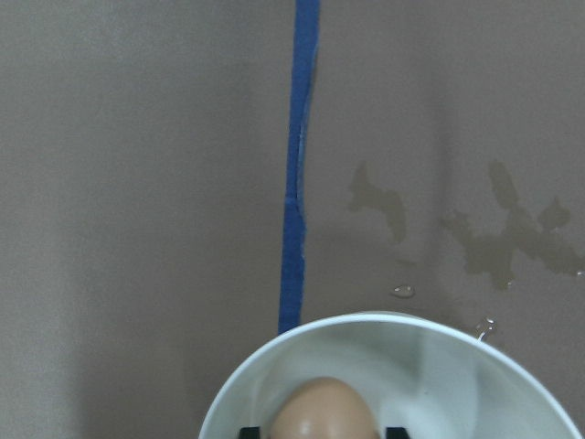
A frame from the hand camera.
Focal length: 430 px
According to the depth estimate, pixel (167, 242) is nineteen centimetres from the camera.
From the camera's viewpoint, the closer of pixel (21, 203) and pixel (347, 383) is pixel (347, 383).
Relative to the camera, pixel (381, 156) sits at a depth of sixteen centimetres.
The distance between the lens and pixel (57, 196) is twenty centimetres.
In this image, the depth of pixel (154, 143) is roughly eighteen centimetres.
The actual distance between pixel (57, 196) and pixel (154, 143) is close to six centimetres.
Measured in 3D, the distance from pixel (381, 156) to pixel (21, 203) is seventeen centimetres.
